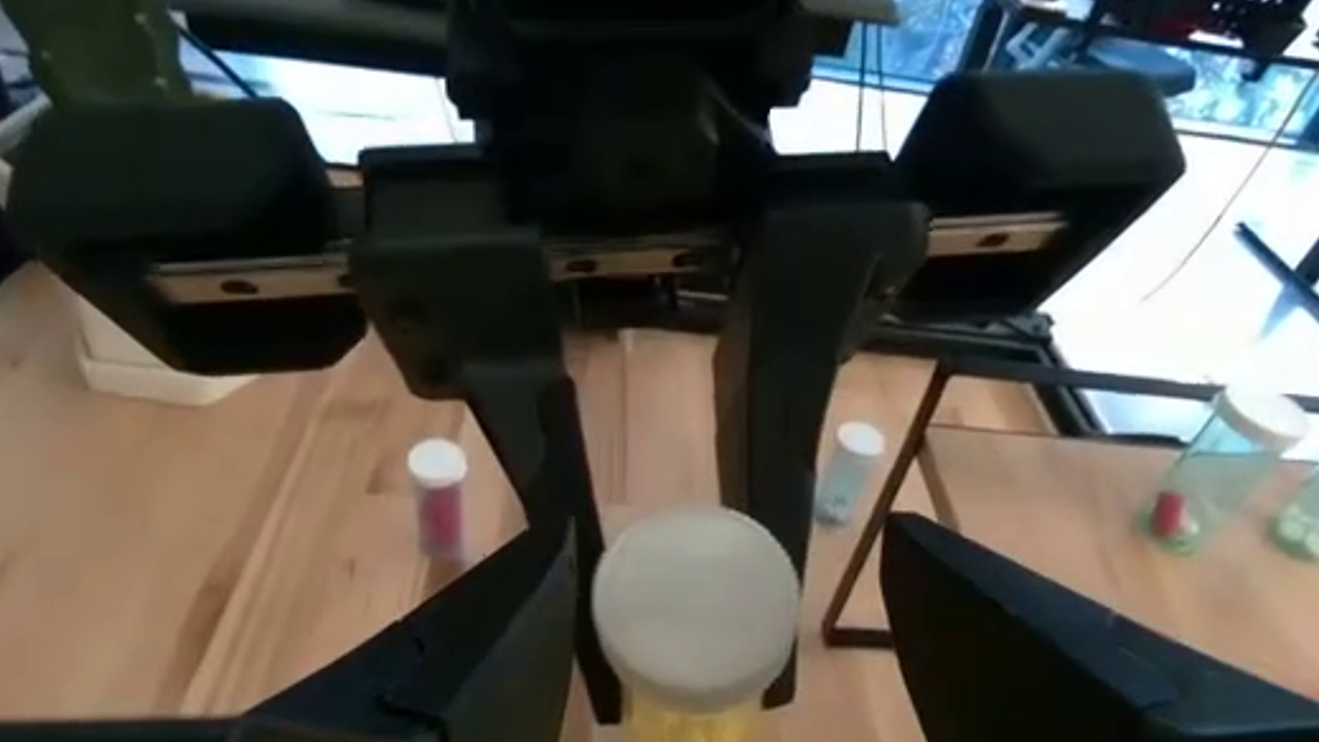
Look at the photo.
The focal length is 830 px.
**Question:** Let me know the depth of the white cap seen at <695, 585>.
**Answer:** 9.7 cm.

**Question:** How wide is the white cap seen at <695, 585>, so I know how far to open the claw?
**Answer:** 2.4 cm.

